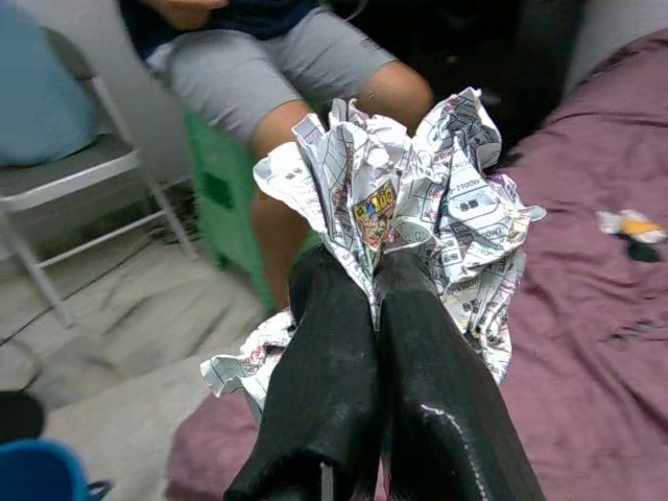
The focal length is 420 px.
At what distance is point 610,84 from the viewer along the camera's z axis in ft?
2.980

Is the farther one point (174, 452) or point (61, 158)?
point (61, 158)

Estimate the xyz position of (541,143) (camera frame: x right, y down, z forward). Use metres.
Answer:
(0.395, -0.199, 0.807)

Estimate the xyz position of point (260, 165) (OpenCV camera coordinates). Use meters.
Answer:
(-0.018, -0.020, 0.102)

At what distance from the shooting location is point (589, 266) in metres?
0.510

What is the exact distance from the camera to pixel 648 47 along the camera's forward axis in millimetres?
972

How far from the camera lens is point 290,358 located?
0.205 ft

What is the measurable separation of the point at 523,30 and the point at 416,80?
0.302 m

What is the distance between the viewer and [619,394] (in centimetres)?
36.4

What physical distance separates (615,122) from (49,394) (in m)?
1.350

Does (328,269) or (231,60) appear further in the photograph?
(231,60)

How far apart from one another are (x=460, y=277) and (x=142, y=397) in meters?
1.020

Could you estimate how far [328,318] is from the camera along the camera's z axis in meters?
0.067

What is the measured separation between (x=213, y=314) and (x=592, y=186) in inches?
35.88

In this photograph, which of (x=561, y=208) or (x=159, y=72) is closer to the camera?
(x=561, y=208)

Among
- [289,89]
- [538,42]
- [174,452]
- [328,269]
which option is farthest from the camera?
[538,42]

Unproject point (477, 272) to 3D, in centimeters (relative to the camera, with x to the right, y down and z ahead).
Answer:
(3.8, 0.7, 11.3)

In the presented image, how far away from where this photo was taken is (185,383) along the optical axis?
97.5 cm

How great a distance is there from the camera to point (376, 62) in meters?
0.837

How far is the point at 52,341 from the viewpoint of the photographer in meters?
1.120

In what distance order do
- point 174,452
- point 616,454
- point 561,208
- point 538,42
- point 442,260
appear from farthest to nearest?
point 538,42 → point 561,208 → point 174,452 → point 616,454 → point 442,260

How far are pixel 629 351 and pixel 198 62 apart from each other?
0.764 metres

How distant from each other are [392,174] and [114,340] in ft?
3.896
